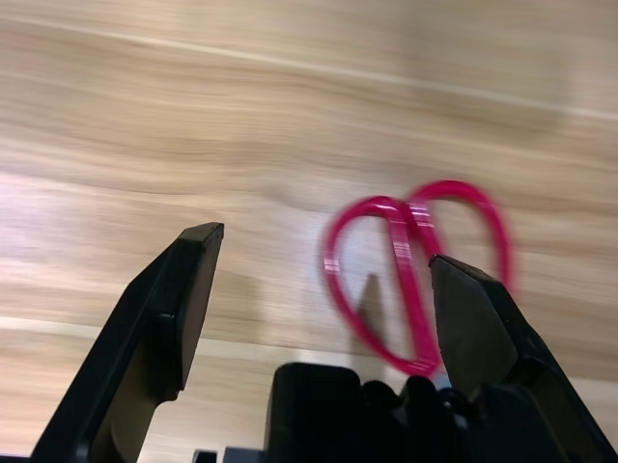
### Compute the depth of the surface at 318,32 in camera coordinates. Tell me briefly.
About 18.2cm.

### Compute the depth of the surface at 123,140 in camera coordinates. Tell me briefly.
About 17.4cm.

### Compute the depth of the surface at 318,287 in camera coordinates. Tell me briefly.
About 16.0cm.

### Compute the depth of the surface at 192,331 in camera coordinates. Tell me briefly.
About 9.2cm.

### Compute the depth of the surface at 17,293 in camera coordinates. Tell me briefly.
About 16.2cm.

